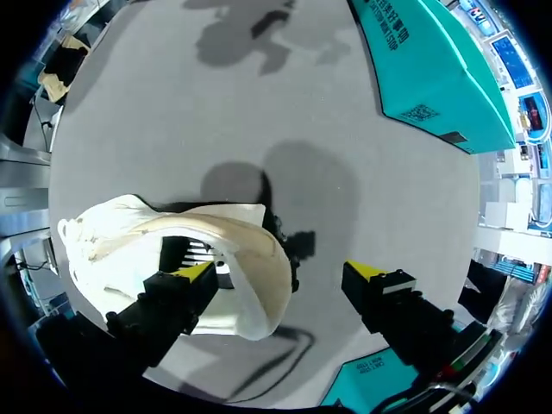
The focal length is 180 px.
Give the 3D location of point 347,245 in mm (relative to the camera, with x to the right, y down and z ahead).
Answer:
(77, 53, 195)

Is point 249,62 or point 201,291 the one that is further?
point 249,62

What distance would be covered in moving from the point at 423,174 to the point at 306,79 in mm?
209

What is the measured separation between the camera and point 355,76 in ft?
0.629

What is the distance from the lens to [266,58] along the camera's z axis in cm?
17.8

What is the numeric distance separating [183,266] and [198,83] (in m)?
0.200

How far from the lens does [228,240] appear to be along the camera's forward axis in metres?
0.099

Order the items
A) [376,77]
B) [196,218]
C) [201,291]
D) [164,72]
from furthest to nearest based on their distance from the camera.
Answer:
[376,77] → [164,72] → [196,218] → [201,291]

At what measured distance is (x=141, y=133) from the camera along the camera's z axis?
164mm

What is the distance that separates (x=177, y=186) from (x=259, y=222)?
3.77 inches

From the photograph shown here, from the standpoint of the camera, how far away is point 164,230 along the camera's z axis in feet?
0.310

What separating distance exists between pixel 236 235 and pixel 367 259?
0.172m

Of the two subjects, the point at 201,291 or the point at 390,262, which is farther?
the point at 390,262

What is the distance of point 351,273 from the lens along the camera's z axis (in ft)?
0.303

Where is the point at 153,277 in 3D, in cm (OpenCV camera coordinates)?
(-6.1, 3.8, 6.7)

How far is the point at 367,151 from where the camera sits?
0.195 metres

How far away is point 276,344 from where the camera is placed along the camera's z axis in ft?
0.623

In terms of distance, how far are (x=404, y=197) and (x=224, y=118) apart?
241mm

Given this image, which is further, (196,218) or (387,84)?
(387,84)

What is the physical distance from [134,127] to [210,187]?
0.449 ft

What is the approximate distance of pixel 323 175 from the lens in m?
0.190

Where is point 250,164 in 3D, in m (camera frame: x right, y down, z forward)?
(-0.030, -0.035, 0.181)

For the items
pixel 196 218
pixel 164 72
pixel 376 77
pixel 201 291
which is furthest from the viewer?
pixel 376 77
